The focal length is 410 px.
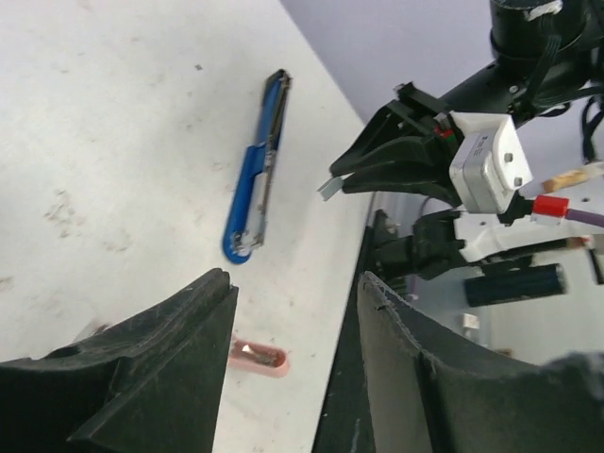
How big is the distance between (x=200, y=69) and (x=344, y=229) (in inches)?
11.91

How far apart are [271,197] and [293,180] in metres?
0.058

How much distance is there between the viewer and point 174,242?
386 millimetres

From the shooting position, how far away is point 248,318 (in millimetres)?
432

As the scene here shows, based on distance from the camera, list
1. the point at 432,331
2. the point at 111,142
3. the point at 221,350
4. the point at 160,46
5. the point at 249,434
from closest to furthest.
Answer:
the point at 432,331, the point at 221,350, the point at 111,142, the point at 249,434, the point at 160,46

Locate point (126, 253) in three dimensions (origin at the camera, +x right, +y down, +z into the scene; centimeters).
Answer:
(-14.8, 2.3, 34.7)

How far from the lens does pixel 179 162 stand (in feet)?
1.366

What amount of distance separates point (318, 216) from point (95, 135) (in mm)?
311

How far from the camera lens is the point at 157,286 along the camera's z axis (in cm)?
36.1

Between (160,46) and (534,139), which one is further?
(534,139)

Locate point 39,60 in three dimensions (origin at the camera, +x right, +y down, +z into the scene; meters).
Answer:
(-0.213, -0.134, 0.332)

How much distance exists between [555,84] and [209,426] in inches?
12.81

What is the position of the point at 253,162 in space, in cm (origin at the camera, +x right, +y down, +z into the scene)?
(-5.7, -7.5, 48.3)

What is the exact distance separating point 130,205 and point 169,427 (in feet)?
1.019

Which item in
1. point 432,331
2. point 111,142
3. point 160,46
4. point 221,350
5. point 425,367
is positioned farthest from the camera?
point 160,46

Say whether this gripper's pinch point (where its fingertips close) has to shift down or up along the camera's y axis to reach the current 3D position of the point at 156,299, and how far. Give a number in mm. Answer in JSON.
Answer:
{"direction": "down", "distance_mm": 45}

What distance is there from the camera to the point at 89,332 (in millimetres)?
306

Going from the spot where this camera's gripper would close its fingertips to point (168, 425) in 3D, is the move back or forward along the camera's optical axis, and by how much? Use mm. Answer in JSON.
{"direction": "back", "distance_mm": 66}

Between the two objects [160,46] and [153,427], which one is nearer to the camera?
[153,427]

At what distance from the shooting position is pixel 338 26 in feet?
2.367

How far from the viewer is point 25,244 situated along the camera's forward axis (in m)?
0.289

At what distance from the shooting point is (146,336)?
0.084 meters

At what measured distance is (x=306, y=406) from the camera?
0.464 m

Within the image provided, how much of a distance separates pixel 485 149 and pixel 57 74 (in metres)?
0.338

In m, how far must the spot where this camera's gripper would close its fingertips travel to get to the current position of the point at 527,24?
0.236

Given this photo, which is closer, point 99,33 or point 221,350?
point 221,350

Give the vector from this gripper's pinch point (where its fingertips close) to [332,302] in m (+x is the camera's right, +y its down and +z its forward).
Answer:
(0.045, 0.085, 0.406)
